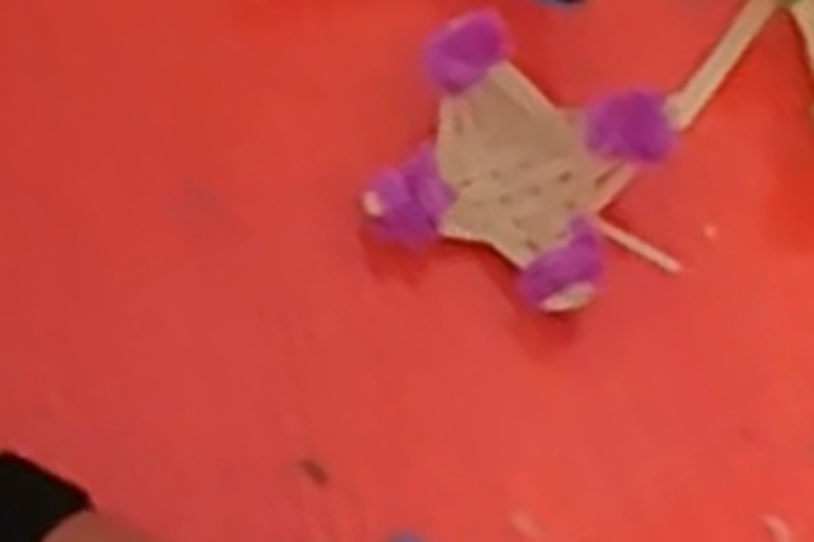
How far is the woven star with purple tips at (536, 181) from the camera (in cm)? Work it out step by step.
Endpoints: (425, 43), (662, 159)
Physical span ≈ 5.8 cm
Span in pixels = √((662 − 425)² + (159 − 43)²) = 264 px
Focal length ≈ 1960 px
Distance = focal length × physical span ÷ span in pixels = 1960 × 5.8 ÷ 264 = 43.1 cm
